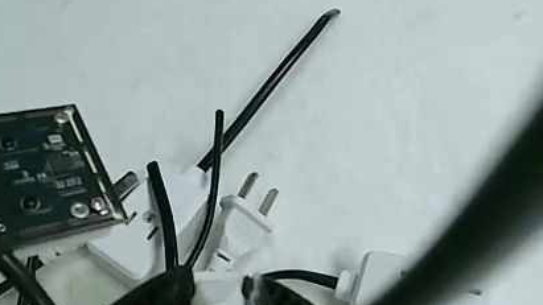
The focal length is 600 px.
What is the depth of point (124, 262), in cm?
22.8
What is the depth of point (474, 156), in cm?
25.8
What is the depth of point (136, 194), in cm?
24.2
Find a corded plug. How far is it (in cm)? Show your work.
Position in the image: (246, 227)
Edges: (221, 219), (272, 230)
Apparent size = √((272 − 221)² + (230 − 219)²) = 52 px
Actual size ≈ 2.1 cm
Distance from the camera = focal length × actual size / apparent size = 600 × 2.1 / 52 = 24.2 cm
